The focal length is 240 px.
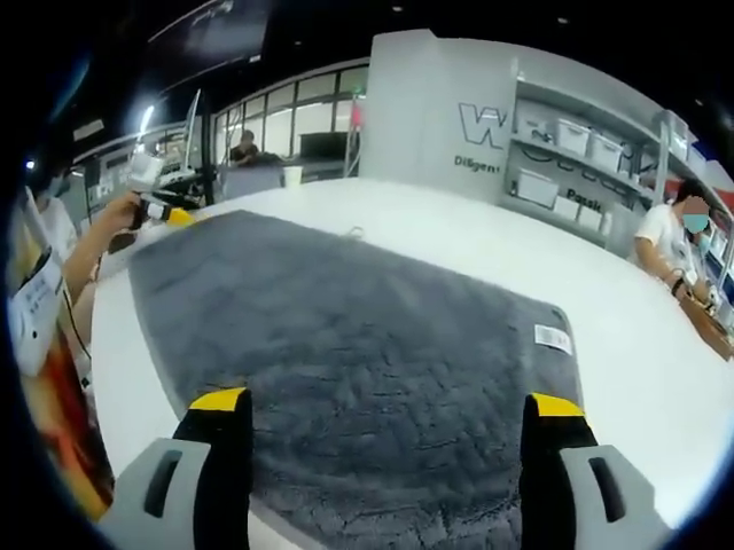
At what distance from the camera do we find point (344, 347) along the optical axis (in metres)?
0.190

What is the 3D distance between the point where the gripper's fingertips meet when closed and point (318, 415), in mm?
57

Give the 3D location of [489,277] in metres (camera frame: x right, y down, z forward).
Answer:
(0.158, -0.011, 0.327)

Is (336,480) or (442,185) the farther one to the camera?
(442,185)

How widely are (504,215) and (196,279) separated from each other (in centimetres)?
87.9

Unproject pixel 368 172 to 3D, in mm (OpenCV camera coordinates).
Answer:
(-135, -1370, 2714)

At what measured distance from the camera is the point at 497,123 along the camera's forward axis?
1.917 metres

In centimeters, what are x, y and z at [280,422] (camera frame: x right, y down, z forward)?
(-6.2, 8.5, 12.5)

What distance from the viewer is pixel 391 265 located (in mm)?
323

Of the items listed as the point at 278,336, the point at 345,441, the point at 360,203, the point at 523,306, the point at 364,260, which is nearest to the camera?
the point at 345,441

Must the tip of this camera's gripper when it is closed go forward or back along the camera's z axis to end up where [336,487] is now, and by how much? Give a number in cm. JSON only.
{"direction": "back", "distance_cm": 3.4}

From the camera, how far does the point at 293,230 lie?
412mm

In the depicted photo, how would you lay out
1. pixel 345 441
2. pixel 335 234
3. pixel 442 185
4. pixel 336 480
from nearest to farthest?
1. pixel 336 480
2. pixel 345 441
3. pixel 335 234
4. pixel 442 185

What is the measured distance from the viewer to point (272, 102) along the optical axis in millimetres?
3557

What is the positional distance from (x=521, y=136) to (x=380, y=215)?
5.841 feet

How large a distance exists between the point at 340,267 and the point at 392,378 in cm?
17.4

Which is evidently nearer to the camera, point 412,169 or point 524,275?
point 524,275

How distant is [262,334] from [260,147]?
559.5 cm

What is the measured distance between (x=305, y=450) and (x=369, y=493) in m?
0.044

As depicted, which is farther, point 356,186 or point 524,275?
point 356,186

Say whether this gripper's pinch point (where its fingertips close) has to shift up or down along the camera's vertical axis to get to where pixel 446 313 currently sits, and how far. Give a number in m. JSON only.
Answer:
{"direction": "up", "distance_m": 0.027}

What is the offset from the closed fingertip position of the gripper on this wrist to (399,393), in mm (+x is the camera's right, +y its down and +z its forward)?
(2, 19, 28)

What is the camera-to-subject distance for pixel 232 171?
233.5 cm

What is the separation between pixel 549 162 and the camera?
1800mm

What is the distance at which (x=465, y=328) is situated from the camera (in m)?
0.222

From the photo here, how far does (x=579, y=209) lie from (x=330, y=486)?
2.469 meters

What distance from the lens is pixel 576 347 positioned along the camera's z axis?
203mm
